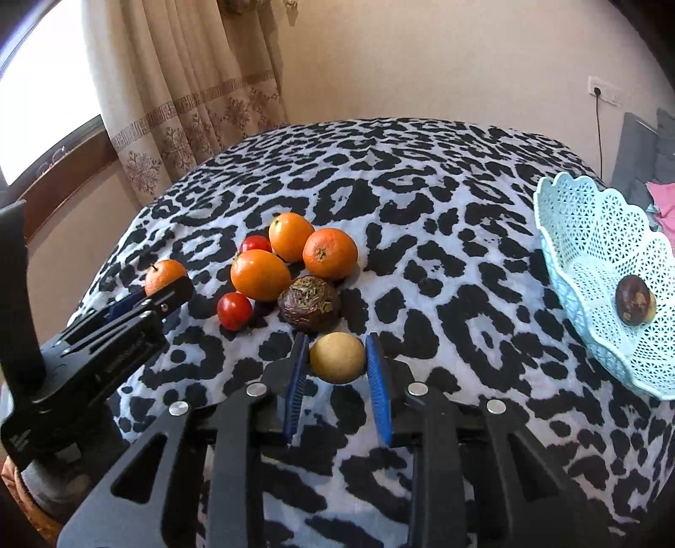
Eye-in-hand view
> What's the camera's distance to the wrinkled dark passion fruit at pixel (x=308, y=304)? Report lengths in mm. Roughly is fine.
163 mm
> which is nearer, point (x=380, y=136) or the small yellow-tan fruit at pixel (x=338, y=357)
the small yellow-tan fruit at pixel (x=338, y=357)
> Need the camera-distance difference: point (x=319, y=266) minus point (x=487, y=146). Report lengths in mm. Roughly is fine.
-132 mm
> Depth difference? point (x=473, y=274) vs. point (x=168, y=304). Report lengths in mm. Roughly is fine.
30 mm
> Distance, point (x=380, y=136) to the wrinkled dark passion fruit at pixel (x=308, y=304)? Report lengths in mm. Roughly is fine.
325 mm
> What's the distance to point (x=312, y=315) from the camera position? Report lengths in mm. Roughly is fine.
161 mm
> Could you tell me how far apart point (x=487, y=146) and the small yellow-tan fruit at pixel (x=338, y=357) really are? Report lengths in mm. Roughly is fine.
385 mm
